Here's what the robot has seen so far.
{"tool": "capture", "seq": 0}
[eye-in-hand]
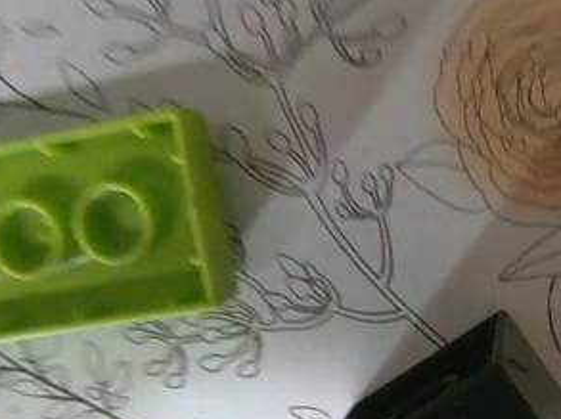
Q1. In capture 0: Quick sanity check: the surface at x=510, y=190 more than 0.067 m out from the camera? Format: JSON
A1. {"value": true}

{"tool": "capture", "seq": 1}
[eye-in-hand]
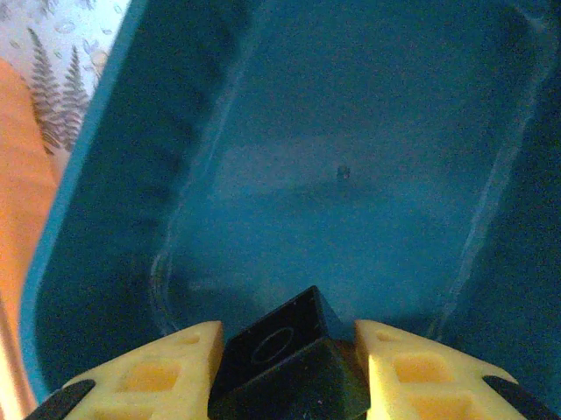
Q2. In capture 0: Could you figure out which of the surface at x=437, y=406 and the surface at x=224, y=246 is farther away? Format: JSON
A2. {"value": "surface at x=224, y=246"}

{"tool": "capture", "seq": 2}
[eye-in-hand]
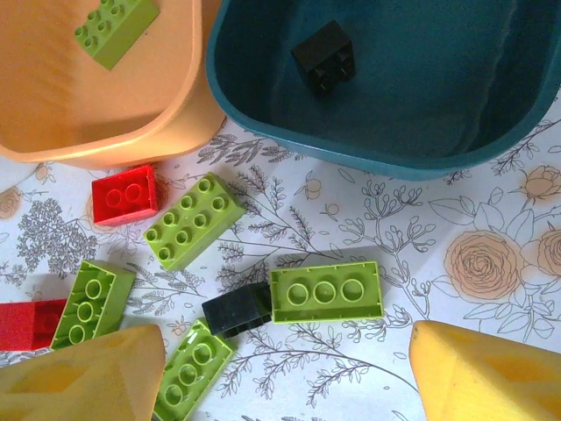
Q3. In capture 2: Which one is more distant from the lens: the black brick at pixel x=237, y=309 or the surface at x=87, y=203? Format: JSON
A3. {"value": "surface at x=87, y=203"}

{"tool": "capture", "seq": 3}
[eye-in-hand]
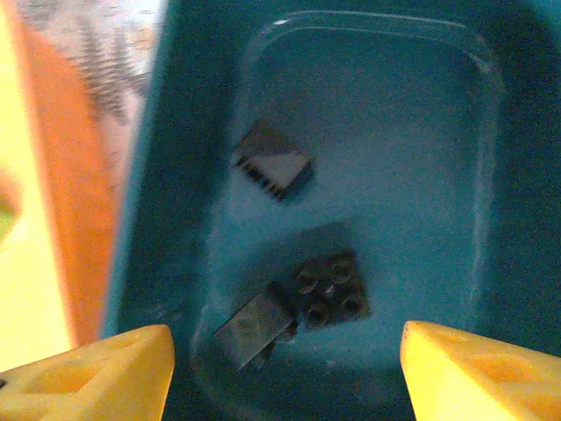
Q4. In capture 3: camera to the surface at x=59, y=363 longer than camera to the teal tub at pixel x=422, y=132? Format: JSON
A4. {"value": false}

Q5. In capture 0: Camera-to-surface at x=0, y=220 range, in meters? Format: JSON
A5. {"value_m": 0.131}

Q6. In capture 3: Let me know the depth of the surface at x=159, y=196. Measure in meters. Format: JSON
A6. {"value_m": 0.137}

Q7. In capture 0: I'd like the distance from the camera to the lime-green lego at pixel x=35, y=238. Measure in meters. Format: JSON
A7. {"value_m": 0.133}

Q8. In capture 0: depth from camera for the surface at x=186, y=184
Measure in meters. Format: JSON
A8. {"value_m": 0.118}

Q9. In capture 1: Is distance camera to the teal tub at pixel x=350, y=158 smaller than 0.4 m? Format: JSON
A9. {"value": true}

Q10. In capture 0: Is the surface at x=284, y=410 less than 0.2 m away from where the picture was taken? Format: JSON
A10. {"value": true}

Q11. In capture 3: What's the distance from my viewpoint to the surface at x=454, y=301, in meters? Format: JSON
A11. {"value_m": 0.168}

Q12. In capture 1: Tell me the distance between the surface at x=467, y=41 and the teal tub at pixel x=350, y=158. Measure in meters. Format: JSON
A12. {"value_m": 0.073}

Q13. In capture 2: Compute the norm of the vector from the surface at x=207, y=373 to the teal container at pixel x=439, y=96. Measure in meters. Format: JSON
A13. {"value_m": 0.223}

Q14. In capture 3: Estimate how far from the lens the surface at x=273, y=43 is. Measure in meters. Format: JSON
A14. {"value_m": 0.186}

